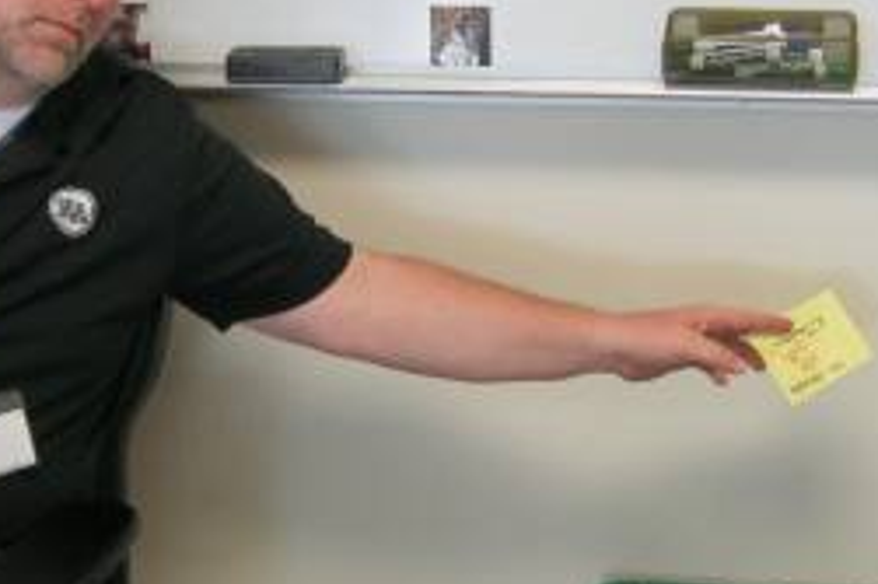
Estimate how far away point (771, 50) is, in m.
1.680
